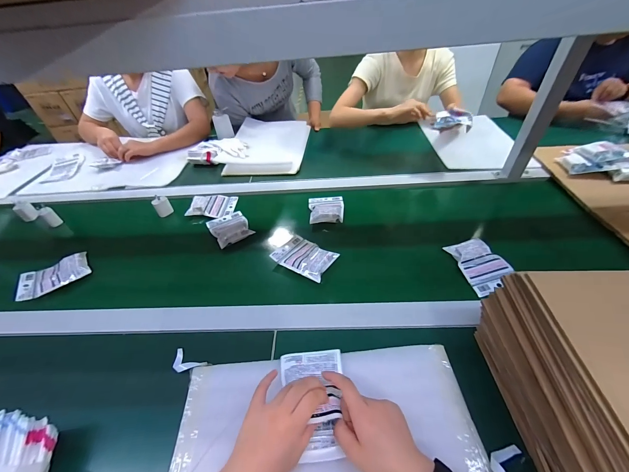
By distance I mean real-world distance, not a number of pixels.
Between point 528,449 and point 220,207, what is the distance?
0.79 m

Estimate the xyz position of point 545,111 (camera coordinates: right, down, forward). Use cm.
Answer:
(55.6, -29.9, 65.0)

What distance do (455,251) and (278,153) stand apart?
27.89 inches

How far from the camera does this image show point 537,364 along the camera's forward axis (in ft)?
1.04

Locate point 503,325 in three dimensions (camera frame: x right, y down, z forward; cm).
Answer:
(25.9, 12.2, 37.1)

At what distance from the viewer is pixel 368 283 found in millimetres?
849

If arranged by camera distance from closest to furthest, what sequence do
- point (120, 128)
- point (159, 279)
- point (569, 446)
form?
1. point (569, 446)
2. point (159, 279)
3. point (120, 128)

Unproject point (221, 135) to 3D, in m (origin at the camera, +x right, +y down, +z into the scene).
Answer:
(-0.362, -0.390, 1.053)

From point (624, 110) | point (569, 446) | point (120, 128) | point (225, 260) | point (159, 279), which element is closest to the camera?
point (569, 446)

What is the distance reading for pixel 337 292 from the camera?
2.891 ft

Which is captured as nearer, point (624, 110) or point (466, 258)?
point (466, 258)

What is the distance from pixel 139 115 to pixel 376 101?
3.136 feet

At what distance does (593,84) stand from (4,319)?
2.11 m

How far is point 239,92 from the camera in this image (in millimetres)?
1042

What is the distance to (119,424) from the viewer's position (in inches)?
21.88

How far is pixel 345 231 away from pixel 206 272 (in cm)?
67.5

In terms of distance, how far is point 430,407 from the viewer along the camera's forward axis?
0.39 m

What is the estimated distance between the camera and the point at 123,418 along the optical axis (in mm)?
562

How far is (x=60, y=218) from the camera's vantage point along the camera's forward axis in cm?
78.7

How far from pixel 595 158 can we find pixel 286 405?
0.97 metres

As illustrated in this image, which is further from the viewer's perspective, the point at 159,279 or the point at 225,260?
the point at 225,260

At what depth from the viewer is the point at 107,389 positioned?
1.813 feet

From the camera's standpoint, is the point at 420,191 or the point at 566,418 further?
the point at 420,191
